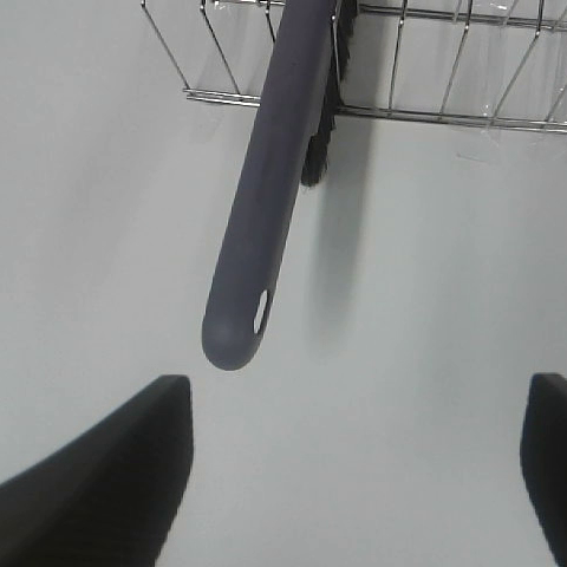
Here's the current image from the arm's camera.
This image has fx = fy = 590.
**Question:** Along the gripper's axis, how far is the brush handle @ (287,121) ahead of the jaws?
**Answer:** 207 mm

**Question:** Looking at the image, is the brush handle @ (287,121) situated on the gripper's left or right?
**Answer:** left

